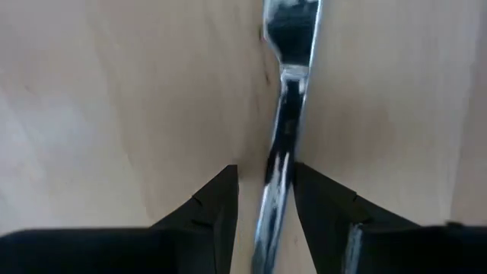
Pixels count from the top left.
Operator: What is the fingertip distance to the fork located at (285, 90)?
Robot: 38 mm.
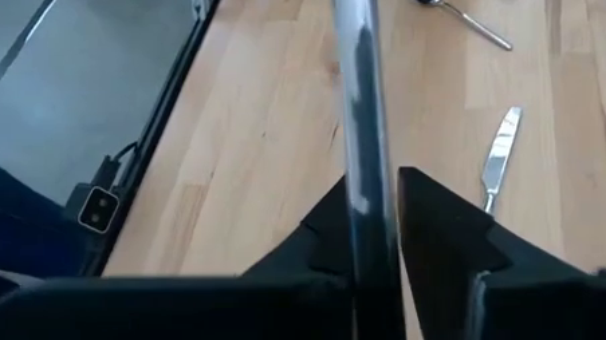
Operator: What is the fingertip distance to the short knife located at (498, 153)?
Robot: 380 mm.
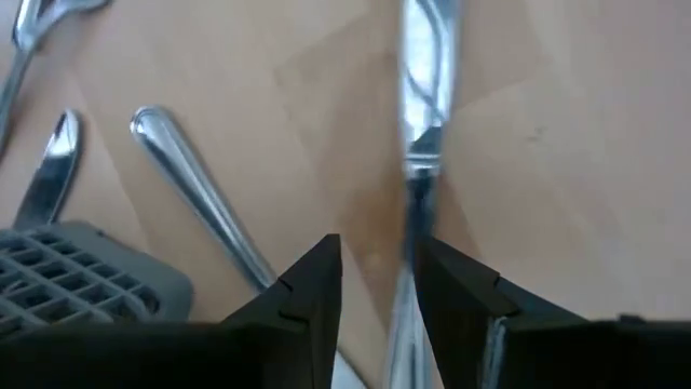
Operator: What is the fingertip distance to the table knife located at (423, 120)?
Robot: 57 mm.
